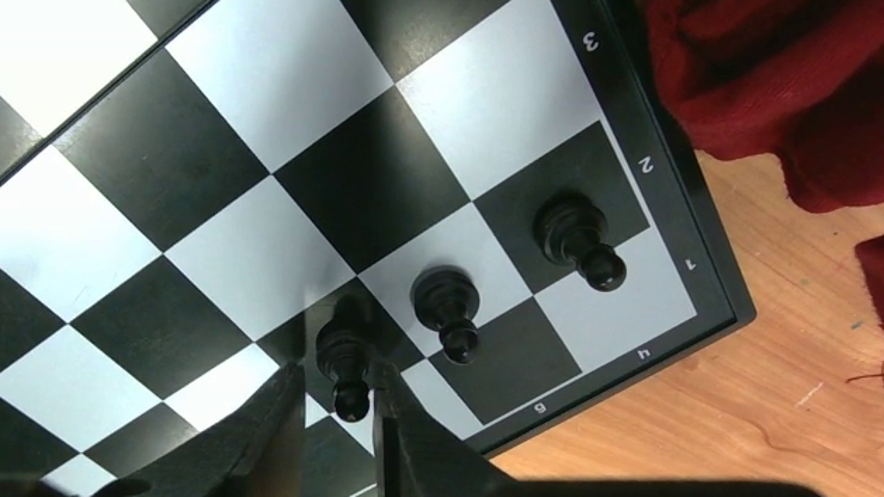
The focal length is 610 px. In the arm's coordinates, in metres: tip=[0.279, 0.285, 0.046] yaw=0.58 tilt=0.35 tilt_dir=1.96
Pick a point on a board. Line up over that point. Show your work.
Board: pixel (167, 153)
Spot straight below the gripper: (338, 377)
Offset right in the image ~ -0.035 m
Offset up in the image ~ 0.055 m
Image right, in the arm's axes = (cos(yaw), sin(yaw)) = (cos(0.58), sin(0.58)) = (0.836, 0.548)
Image up, in the arm's axes = (-sin(yaw), cos(yaw)) = (-0.548, 0.836)
Move = offset right * image right + offset up * image up = -0.035 * (0.836, 0.548) + 0.055 * (-0.548, 0.836) = (-0.059, 0.027) m
New position = tip + move = (0.279, 0.285) + (-0.059, 0.027) = (0.220, 0.312) m
Distance to move = sqrt((-0.059)**2 + 0.027**2) = 0.065 m
Already lined up (within 0.02 m)? 0.065 >= 0.02, so no
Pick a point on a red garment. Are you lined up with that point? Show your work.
Red garment: pixel (808, 55)
Spot straight below the gripper: (338, 377)
Offset right in the image ~ 0.077 m
Offset up in the image ~ 0.077 m
Image right, in the arm's axes = (cos(yaw), sin(yaw)) = (cos(0.58), sin(0.58)) = (0.836, 0.548)
Image up, in the arm's axes = (-sin(yaw), cos(yaw)) = (-0.548, 0.836)
Move = offset right * image right + offset up * image up = 0.077 * (0.836, 0.548) + 0.077 * (-0.548, 0.836) = (0.022, 0.107) m
New position = tip + move = (0.279, 0.285) + (0.022, 0.107) = (0.301, 0.392) m
Distance to move = sqrt(0.022**2 + 0.107**2) = 0.109 m
Lined up (within 0.02 m)? 0.109 >= 0.02, so no
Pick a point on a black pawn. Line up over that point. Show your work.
Black pawn: pixel (572, 223)
Spot straight below the gripper: (338, 377)
Offset right in the image ~ 0.052 m
Offset up in the image ~ 0.039 m
Image right, in the arm's axes = (cos(yaw), sin(yaw)) = (cos(0.58), sin(0.58)) = (0.836, 0.548)
Image up, in the arm's axes = (-sin(yaw), cos(yaw)) = (-0.548, 0.836)
Move = offset right * image right + offset up * image up = 0.052 * (0.836, 0.548) + 0.039 * (-0.548, 0.836) = (0.022, 0.061) m
New position = tip + move = (0.279, 0.285) + (0.022, 0.061) = (0.301, 0.346) m
Distance to move = sqrt(0.022**2 + 0.061**2) = 0.065 m
Already lined up (within 0.02 m)? 0.065 >= 0.02, so no
